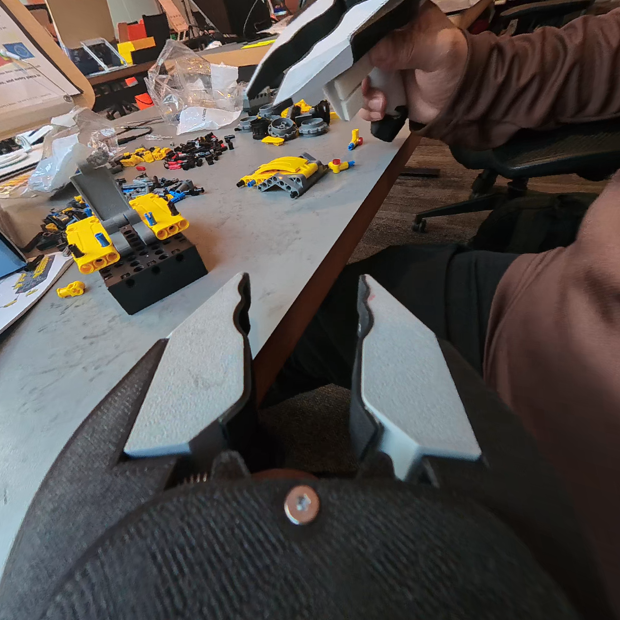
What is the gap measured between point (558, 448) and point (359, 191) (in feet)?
0.739

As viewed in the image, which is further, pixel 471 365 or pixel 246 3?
pixel 246 3

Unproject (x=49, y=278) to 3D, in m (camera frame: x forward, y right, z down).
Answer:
(0.223, -0.205, -0.026)

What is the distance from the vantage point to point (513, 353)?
196mm

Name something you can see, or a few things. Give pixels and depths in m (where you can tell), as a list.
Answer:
- grey table (267,242): 0.223 m
- mesh office chair (557,160)
- black block (148,268): 0.175 m

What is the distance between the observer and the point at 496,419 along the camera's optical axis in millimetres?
69

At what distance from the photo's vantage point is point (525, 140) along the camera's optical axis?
287 mm

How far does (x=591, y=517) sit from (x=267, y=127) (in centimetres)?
48.9

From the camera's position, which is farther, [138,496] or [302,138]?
[302,138]

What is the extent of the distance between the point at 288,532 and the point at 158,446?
3.4 centimetres

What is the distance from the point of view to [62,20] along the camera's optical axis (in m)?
1.387

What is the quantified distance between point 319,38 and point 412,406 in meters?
0.291

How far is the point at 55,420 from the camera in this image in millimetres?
139

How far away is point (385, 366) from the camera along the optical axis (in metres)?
0.083

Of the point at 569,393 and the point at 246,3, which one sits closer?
the point at 569,393

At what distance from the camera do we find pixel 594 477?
130 millimetres

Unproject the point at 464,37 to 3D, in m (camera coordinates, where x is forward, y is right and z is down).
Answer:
(0.234, 0.127, -0.226)

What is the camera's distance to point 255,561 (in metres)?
0.044
